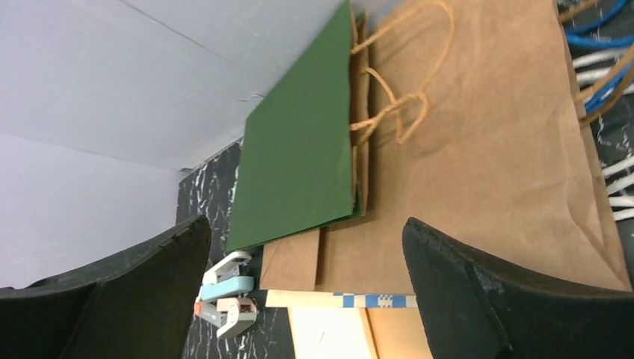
- the paper bag @ (485, 175) lateral offset from jaws: 10.1cm to the right
- TCP advance needed to reach the paper bag @ (485, 175): 3.8cm
